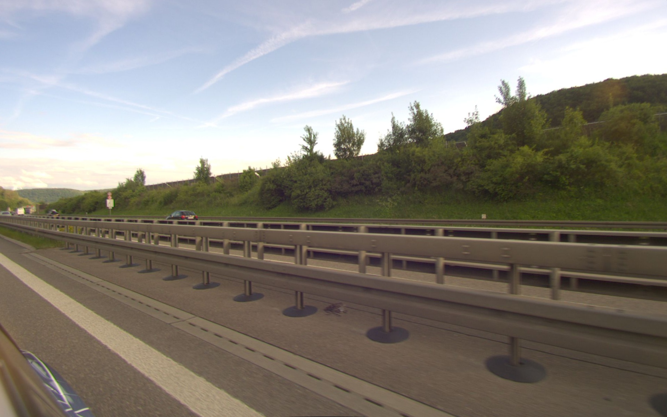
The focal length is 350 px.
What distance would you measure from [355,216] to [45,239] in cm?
2207

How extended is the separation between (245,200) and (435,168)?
26.3 metres

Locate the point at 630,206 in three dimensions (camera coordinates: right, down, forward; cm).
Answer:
(1696, -2, 1945)

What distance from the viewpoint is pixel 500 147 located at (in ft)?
86.6

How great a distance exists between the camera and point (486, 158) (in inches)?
1040

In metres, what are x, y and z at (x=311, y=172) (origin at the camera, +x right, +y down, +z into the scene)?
(-1.80, -3.67, 37.76)

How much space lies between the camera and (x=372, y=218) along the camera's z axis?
3035 centimetres

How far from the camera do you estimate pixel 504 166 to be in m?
24.4

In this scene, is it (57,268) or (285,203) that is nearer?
(57,268)

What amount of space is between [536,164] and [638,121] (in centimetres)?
743

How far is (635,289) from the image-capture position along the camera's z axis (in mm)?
3548

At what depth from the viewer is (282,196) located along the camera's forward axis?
41.7 m

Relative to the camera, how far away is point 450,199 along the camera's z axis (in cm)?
2719

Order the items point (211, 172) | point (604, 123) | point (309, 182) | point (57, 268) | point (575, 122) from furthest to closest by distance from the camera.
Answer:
point (211, 172) → point (309, 182) → point (575, 122) → point (604, 123) → point (57, 268)

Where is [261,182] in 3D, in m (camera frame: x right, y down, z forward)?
(-7.99, -2.88, 41.68)

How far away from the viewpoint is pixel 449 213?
26.1 m

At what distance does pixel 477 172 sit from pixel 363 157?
17283 millimetres

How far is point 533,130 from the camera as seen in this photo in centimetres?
2615

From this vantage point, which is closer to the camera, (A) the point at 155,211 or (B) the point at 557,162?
(B) the point at 557,162

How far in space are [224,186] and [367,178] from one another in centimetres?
2924

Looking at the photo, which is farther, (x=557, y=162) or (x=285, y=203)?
(x=285, y=203)

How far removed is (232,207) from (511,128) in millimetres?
34126

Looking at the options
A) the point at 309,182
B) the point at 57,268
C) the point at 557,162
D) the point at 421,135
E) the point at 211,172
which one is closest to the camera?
the point at 57,268
